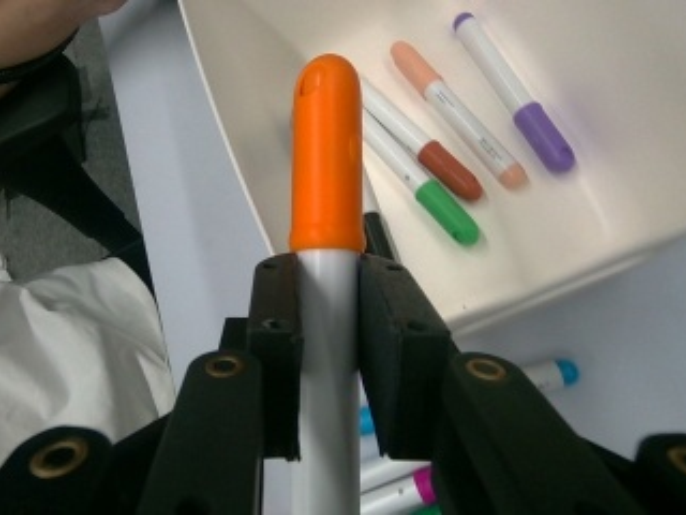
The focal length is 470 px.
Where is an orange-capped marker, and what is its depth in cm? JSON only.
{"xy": [324, 162], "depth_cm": 10.4}
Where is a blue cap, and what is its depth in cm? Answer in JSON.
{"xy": [569, 372], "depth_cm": 25.1}
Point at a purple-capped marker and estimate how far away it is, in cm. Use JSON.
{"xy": [513, 91], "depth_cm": 29.4}
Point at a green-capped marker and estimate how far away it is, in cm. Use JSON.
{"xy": [429, 187], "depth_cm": 28.9}
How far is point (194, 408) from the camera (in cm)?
6.0
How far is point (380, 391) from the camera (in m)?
0.081
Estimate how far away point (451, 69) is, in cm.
32.1
